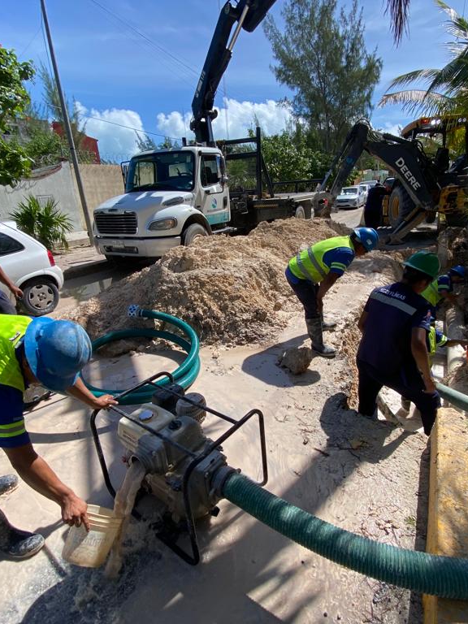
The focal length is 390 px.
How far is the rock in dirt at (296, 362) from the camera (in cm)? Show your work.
Edges: (306, 346), (292, 374)
Actual size ≈ 33.4 cm
Apparent size = √((306 - 292)² + (374 - 346)²) = 31 px
Depth = focal length · actual size / apparent size = 390 · 33.4 / 31 = 420.2 cm
